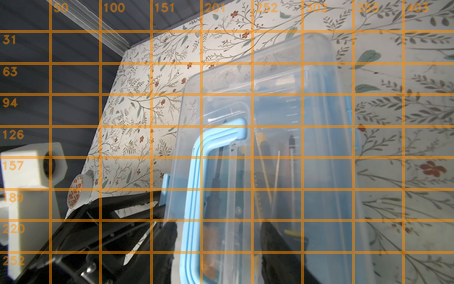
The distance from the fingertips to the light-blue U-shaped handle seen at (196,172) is 49 mm.
